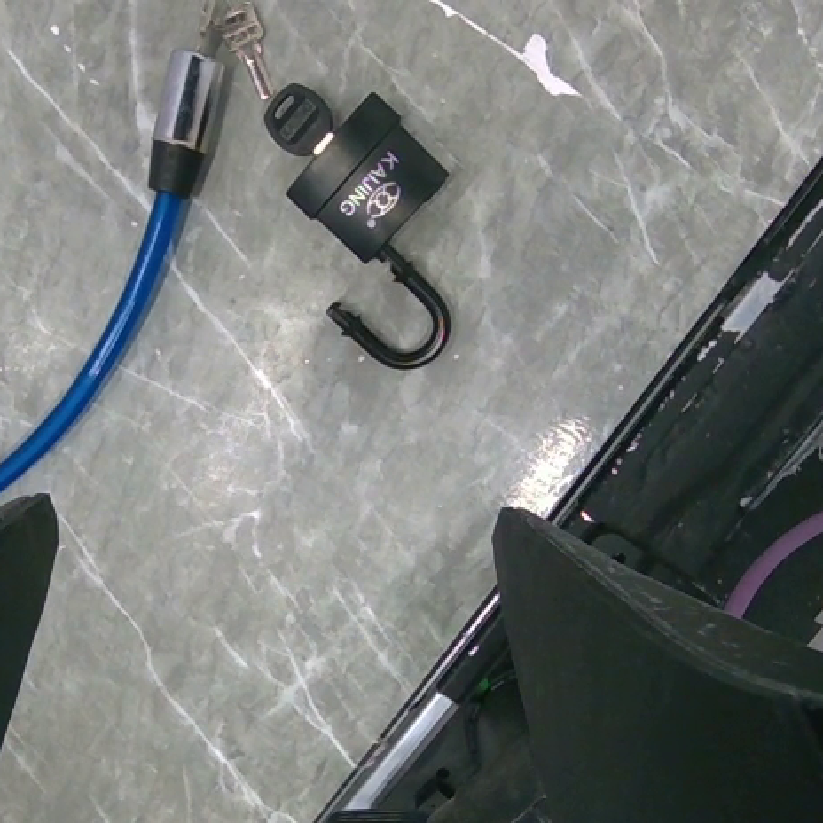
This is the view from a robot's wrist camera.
1. With the gripper camera view in mind, would the black-headed key be narrower than 0.04 meters?
Yes
2. Which horizontal direction should the black-headed key be moved so that it is in the centre of the image, not off to one side?
Right
